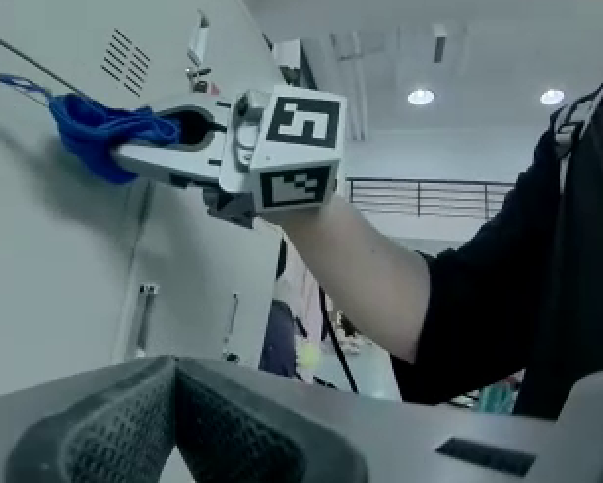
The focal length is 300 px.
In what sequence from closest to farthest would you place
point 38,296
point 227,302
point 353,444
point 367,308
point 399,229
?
point 353,444, point 38,296, point 367,308, point 227,302, point 399,229

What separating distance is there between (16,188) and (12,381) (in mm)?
177

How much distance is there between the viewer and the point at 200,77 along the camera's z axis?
0.417 m

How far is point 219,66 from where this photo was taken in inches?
18.61

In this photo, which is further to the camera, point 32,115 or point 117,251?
point 117,251

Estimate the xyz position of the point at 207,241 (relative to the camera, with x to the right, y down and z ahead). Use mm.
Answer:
(-152, 1, 480)

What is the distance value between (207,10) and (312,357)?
4.658 feet

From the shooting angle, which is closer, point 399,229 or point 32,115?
point 32,115

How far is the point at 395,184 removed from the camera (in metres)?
6.467

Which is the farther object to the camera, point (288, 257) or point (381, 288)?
point (288, 257)

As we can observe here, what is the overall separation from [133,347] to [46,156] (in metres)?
0.254

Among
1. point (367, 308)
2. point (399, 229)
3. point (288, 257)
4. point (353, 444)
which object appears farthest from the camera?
point (399, 229)

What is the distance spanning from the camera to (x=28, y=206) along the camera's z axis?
17.2 centimetres

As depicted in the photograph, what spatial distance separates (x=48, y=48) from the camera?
0.164 metres

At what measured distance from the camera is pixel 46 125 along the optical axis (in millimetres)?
177

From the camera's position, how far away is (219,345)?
1.872 feet

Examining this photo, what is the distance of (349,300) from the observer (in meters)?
0.334

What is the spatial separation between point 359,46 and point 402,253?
209.58 inches

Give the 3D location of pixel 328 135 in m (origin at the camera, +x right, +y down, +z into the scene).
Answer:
(0.022, -0.075, 0.217)

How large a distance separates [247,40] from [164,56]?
334 millimetres

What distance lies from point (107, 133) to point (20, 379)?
0.783 ft

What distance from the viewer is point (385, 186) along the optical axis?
6481 mm

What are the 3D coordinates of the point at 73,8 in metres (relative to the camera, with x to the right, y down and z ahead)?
(-0.198, -0.234, 0.180)
